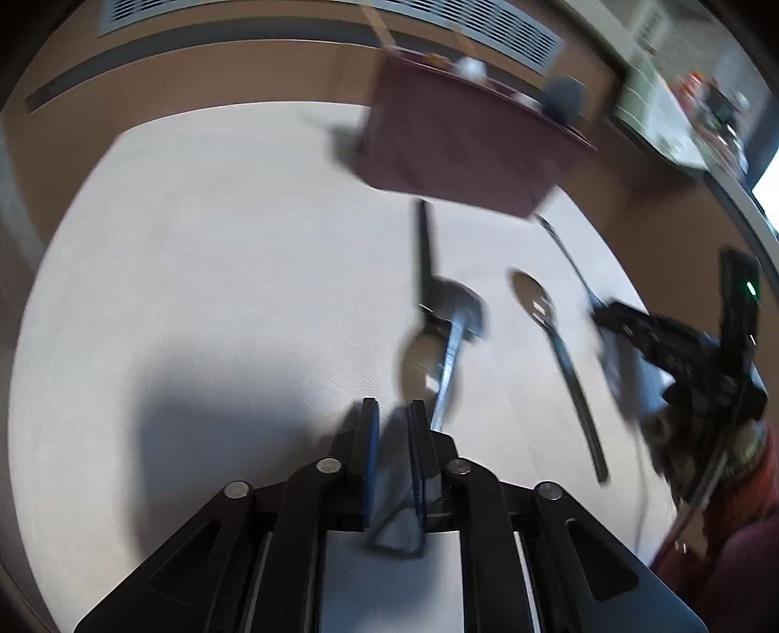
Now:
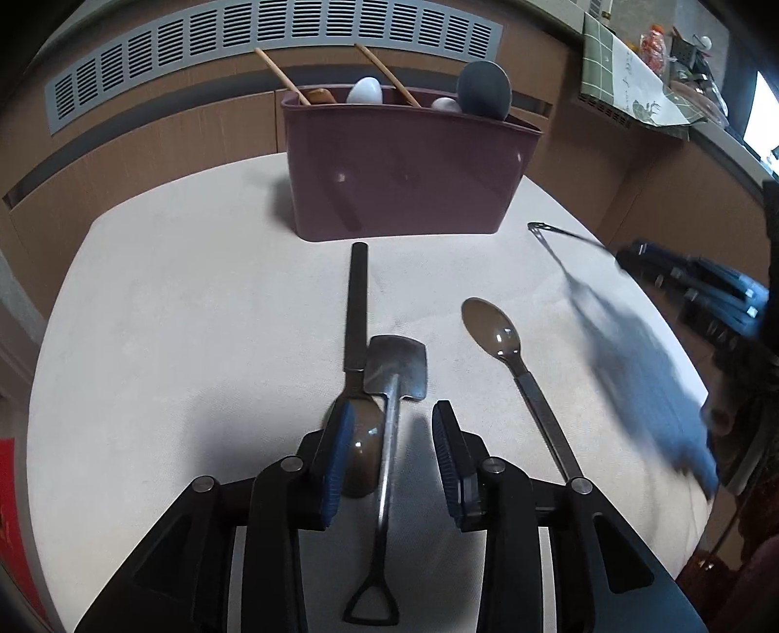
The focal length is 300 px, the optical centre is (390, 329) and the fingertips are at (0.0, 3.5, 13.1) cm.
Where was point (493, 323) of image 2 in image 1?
[535, 294]
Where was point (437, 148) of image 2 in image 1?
[511, 136]
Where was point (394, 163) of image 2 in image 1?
[473, 139]
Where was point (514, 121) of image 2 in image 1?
[573, 131]
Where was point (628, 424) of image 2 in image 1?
[623, 412]
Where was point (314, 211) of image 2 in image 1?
[387, 161]
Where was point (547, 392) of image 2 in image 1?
[574, 360]
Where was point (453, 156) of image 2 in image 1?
[520, 146]
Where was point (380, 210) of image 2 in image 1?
[444, 176]
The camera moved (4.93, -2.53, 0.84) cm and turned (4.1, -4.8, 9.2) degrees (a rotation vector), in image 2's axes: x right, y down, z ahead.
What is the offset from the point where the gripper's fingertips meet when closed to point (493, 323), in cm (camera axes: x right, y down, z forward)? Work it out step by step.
In image 1: (535, 294)
Lens distortion: too large to triangulate
Depth by eye ~ 18.3 cm
Right of the camera ~ 6.6 cm
Down from the camera ~ -0.4 cm
Offset = (right, down, depth) - fingertips = (6.6, -0.4, 18.3) - (0.0, 3.5, 13.1) = (6.6, -3.9, 5.2) cm
Between the fingers? no
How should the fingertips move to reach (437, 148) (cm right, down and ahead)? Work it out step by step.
In image 1: (511, 136)
Lens distortion: too large to triangulate
Depth by eye ~ 16.8 cm
Right of the camera ~ 3.1 cm
Down from the camera ~ -11.8 cm
Offset = (right, down, depth) - fingertips = (3.1, -11.8, 16.8) - (0.0, 3.5, 13.1) = (3.1, -15.3, 3.7) cm
Between the fingers? no
